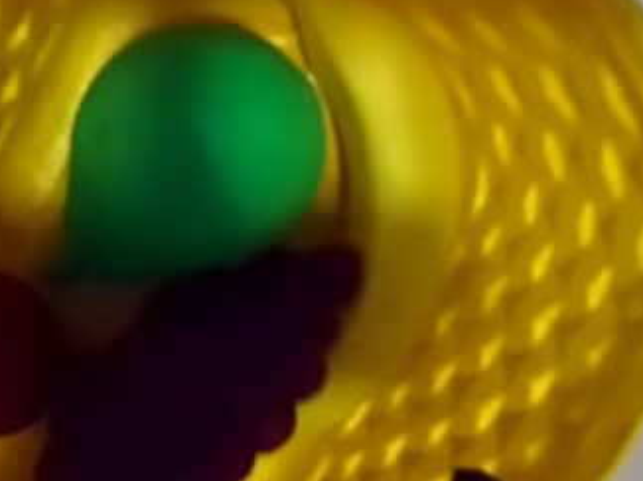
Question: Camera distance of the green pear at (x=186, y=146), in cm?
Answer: Approximately 17.5 centimeters

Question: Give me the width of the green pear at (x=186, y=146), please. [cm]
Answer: Approximately 6.5 centimeters

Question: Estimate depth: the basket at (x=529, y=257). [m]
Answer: Approximately 0.205 meters

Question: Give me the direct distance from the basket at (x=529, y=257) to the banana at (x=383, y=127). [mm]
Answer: Approximately 56 millimeters

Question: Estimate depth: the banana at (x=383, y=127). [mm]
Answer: Approximately 211 millimeters

